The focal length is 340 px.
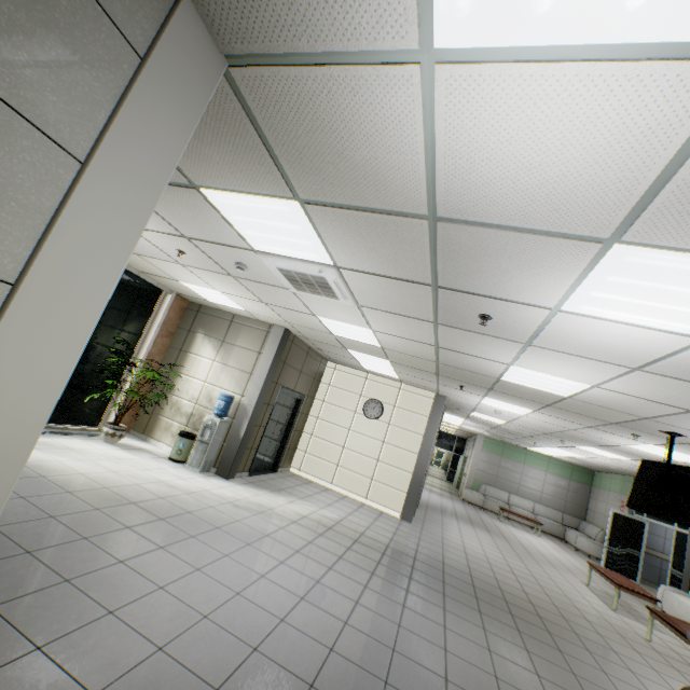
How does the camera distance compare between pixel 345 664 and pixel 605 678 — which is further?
pixel 605 678

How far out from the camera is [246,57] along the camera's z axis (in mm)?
1599

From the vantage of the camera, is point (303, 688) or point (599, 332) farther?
point (599, 332)

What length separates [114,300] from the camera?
22.4ft

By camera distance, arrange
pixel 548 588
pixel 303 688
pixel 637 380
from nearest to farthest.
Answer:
pixel 303 688 < pixel 637 380 < pixel 548 588

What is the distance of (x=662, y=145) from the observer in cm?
134

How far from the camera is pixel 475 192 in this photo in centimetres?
190

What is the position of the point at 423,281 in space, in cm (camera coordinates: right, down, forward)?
(72, -58, 317)

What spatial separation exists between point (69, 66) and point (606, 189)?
2187mm

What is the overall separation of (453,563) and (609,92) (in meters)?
7.42

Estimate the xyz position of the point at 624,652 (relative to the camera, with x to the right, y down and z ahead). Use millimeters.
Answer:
(4181, 4600, 5156)

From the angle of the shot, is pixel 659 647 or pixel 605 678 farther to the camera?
pixel 659 647

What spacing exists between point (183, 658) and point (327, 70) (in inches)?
143

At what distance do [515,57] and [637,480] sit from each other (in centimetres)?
704

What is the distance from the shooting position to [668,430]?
5164mm

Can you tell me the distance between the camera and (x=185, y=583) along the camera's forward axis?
3197 millimetres

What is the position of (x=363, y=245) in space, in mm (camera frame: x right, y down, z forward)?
(158, -834, 2887)

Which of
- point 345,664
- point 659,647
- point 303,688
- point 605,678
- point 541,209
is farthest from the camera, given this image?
point 659,647

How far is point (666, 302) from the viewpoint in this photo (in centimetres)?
226

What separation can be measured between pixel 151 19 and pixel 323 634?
14.3 ft

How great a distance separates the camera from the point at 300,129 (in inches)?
74.6

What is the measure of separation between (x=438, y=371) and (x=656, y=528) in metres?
11.6

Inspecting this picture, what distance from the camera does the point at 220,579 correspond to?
3.45 metres
